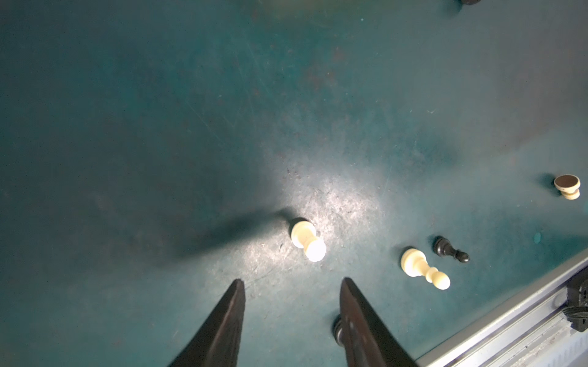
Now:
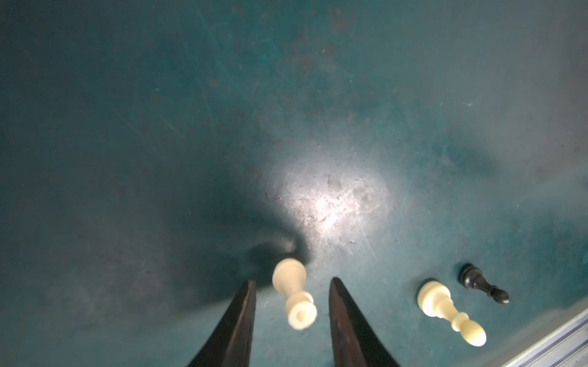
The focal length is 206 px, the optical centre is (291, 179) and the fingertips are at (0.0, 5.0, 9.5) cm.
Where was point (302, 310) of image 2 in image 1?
[316, 247]
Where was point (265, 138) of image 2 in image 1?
[288, 131]
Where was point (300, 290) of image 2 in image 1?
[312, 236]
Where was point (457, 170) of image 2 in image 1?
[426, 160]
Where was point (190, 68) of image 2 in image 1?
[242, 82]
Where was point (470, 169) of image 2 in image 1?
[436, 160]
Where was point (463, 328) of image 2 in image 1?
[433, 278]
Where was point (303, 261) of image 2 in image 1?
[313, 224]
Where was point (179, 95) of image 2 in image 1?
[234, 100]
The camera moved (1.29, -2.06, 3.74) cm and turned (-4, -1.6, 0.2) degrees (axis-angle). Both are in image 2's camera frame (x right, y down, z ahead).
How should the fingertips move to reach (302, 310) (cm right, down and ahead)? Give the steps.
Same point in image 1: (316, 247)
Lens distortion: small
With the camera's turn undone = (316, 247) rotated by (4, 1.6, -0.2) degrees = (322, 232)
Shift in y = 232 − 310 = -78 px
Pixels from centre = 232 − 179 = 53 px
Depth = (focal length × move down − pixels from centre × move ahead) ÷ shift = (206 × (-2.06) − 53 × 3.74) ÷ (-78) = (-424.36 − 198.22) ÷ (-78) = -622.58 ÷ (-78) = 8.0 cm
Right of the camera ≈ 0.4 cm
Down from the camera ≈ 4.8 cm
Offset = (right, down, depth) − fingertips = (0.4, 4.8, 8.0) − (0.0, 5.0, 9.5) = (0.4, -0.2, -1.5) cm
Between the fingers? yes
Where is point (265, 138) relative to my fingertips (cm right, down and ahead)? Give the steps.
Same point in image 1: (288, 131)
Lens distortion: small
With the camera's turn undone = (288, 131) rotated by (4, 1.6, -0.2) degrees = (294, 116)
Shift in x = 294 − 265 = 29 px
Pixels from centre = 294 − 291 = 3 px
Depth = (focal length × move right − pixels from centre × move ahead) ÷ shift = (206 × 1.29 − 3 × 3.74) ÷ 29 = (265.74 − 11.22) ÷ 29 = 254.52 ÷ 29 = 8.8 cm
Right of the camera = (x − centre x) × depth ÷ focal length = (265 − 291) × 8.8 ÷ 206 = -1.1 cm
Down from the camera = (y − centre y) × depth ÷ focal length = (138 − 179) × 8.8 ÷ 206 = -1.8 cm
Offset = (right, down, depth) − fingertips = (-1.1, -1.8, 8.8) − (0.0, 5.0, 9.5) = (-1.1, -6.8, -0.7) cm
Between the fingers? no
